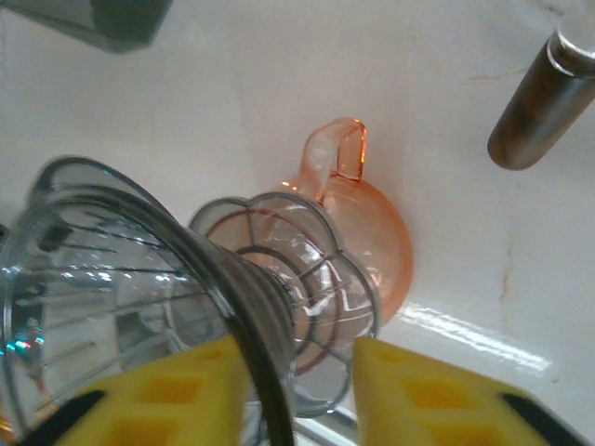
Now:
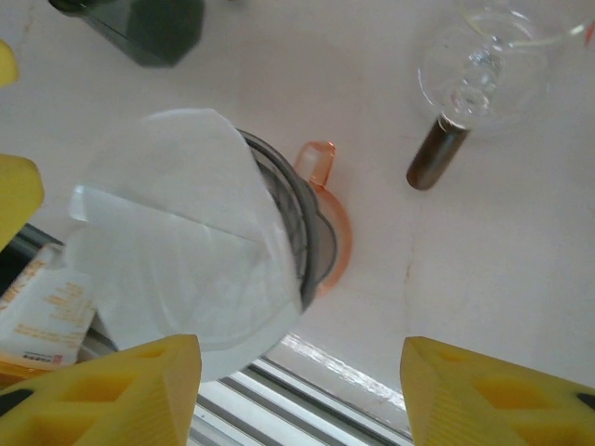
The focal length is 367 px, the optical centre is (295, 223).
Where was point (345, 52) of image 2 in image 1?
out of view
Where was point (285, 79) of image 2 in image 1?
[286, 28]
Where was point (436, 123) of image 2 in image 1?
[543, 55]
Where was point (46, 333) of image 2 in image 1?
hidden
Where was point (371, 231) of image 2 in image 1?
[441, 230]
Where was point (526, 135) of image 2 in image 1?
out of view
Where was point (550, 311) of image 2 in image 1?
out of view
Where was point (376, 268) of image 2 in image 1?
[455, 281]
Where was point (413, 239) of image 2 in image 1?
[508, 235]
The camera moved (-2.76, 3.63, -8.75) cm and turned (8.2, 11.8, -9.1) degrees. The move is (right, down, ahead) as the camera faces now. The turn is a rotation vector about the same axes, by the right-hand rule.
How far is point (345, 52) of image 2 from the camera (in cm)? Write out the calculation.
In image 1: out of view, so can't triangulate
Depth by eye ≈ 31.1 cm
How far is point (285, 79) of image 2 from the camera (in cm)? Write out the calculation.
In image 1: (286, 28)
Lens distortion: small
Corrected for the turn = (286, 28) rotated by (-8.2, -11.8, 9.1) degrees = (238, 83)
Shift in x = 238 − 285 = -47 px
Pixels from centre = 238 − 295 = -57 px
Depth = (focal length × move right − pixels from centre × move ahead) / shift = (367 × (-2.76) − (-57) × (-8.75)) / (-47) = (-1012.92 − 498.75) / (-47) = -1511.67 / (-47) = 32.2 cm
